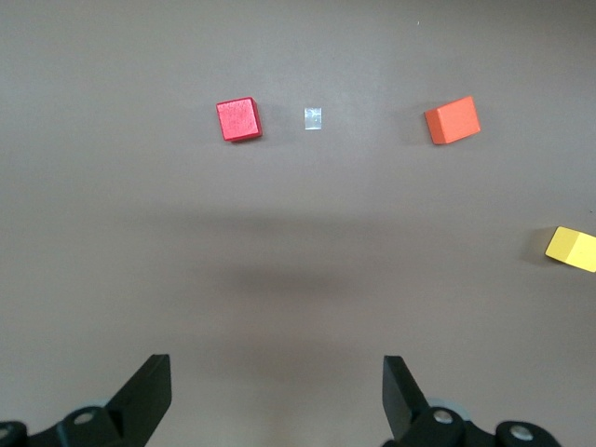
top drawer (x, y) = not in view
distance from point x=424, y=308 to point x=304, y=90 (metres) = 0.39
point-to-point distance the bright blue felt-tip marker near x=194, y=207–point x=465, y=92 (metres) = not in frame
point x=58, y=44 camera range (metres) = 0.50
